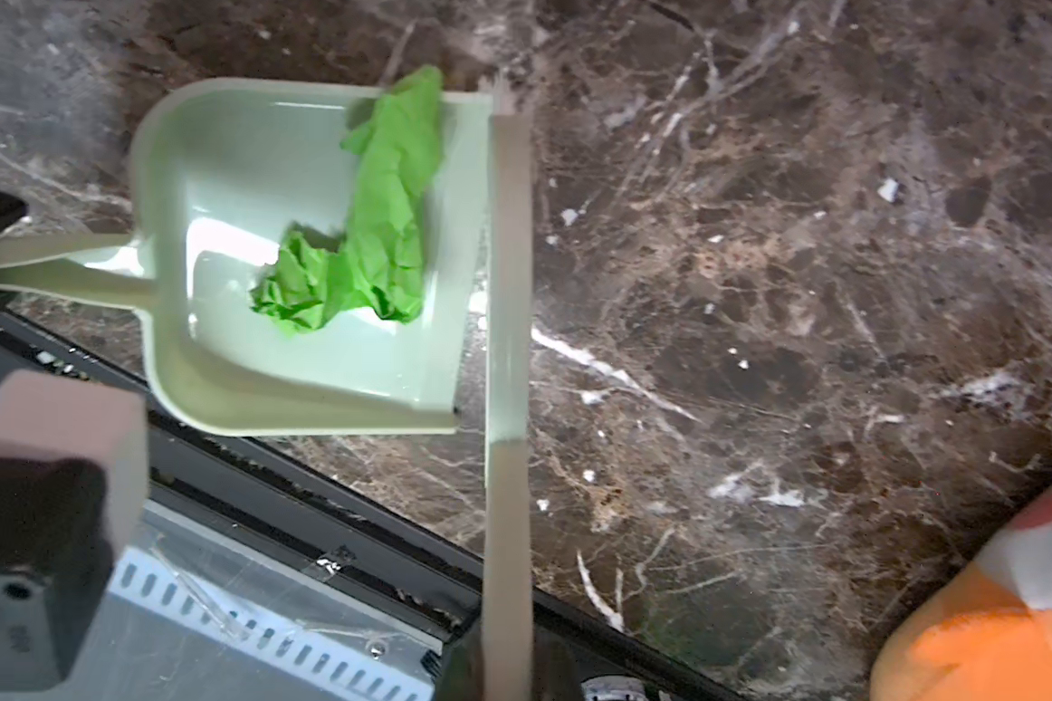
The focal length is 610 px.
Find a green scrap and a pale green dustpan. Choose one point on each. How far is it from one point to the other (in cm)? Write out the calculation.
Green scrap: at (317, 282), depth: about 21.9 cm
Pale green dustpan: at (244, 168), depth: about 20.9 cm
Difference in the image plane: about 4.2 cm
Depth difference = 21.9 - 20.9 = 1.0 cm
Total distance = sqrt(difference in the image plane^2 + depth difference^2) = sqrt(4.2^2 + 1.0^2) = 4.3 cm
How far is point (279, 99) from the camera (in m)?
0.198
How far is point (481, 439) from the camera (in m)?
0.279
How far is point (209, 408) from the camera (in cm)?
22.7
